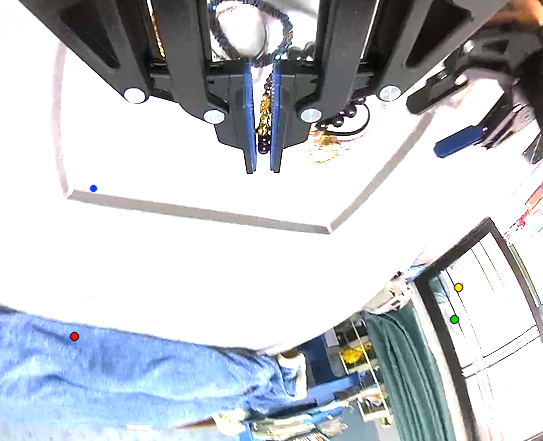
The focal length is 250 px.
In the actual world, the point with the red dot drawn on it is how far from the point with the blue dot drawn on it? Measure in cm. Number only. 62.6
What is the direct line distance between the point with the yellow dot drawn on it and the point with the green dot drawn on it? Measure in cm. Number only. 27.8
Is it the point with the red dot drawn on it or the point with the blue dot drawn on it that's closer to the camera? point with the blue dot drawn on it
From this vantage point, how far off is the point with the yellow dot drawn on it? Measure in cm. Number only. 170.7
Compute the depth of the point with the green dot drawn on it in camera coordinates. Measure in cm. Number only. 160.6
